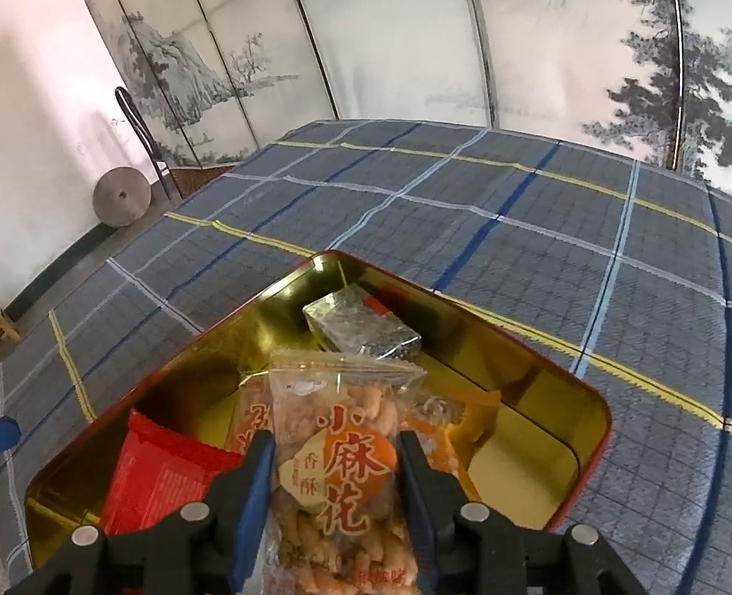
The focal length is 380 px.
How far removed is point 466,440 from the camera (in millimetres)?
144

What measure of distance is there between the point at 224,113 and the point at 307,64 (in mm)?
568

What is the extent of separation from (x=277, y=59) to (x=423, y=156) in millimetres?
996

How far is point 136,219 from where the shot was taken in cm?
243.6

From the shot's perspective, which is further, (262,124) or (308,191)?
(262,124)

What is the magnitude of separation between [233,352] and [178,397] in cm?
4.1

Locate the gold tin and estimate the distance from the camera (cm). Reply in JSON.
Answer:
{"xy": [543, 407], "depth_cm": 14.7}

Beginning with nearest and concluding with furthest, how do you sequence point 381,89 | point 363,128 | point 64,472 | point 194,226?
point 64,472 < point 194,226 < point 363,128 < point 381,89

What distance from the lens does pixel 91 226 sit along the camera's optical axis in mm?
2345

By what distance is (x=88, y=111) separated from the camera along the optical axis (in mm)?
1998

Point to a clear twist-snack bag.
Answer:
(341, 505)

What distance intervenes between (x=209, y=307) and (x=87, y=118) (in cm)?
292.9

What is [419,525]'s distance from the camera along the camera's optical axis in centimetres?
7.8

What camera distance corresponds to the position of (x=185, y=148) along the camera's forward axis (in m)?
1.758

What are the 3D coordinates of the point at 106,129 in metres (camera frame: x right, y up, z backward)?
(-1.917, 1.364, -2.169)

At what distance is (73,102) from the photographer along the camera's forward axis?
1872mm

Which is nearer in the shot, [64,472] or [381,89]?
[64,472]

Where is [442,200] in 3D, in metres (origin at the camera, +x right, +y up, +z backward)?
(0.071, 0.090, -0.337)

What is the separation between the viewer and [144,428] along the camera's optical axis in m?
0.149
